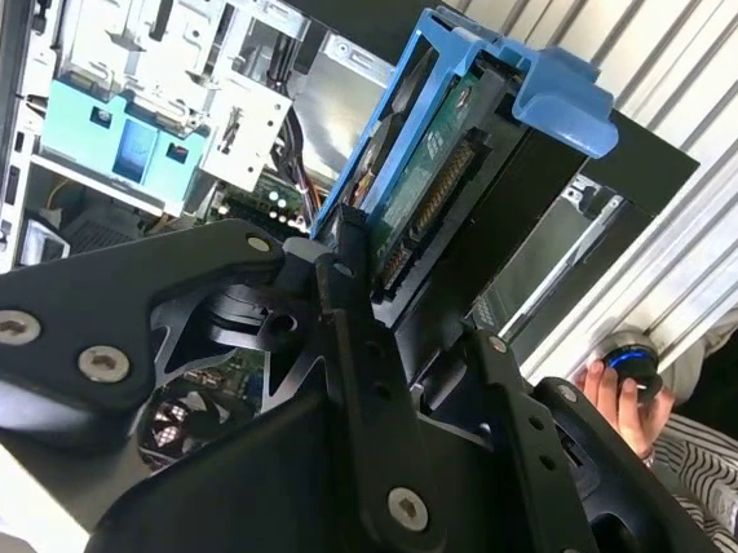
The disk near (445,175) is how far from the camera (cm)?
Answer:
~11.6 cm
Pick the nearer of point (273,412) and point (549,386).
Answer:
Point (273,412)
Is it the case that the blue-lit button near (630,359) lies farther from the camera than point (587,49)? Yes or no?
Answer:
Yes
point (32,490) further than 13 cm from cam
Yes or no?
Answer:
No
